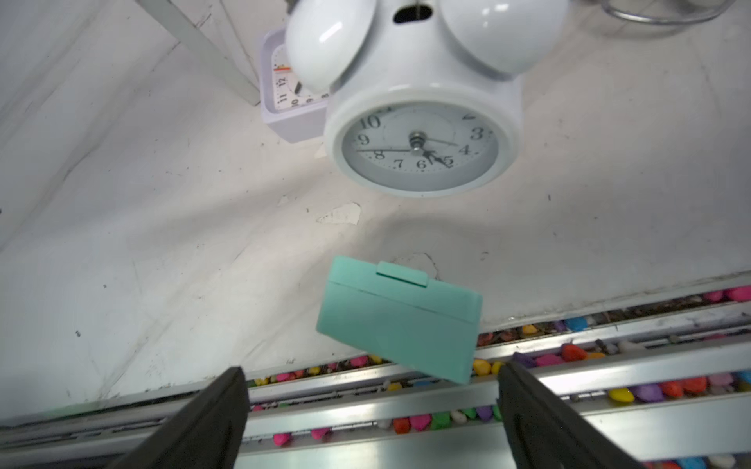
[request] How long is the green clock, as best you can tell?
[reply] 6.5 centimeters
[request] Which is nearer in depth, the green clock or the table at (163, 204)?
[reply] The green clock
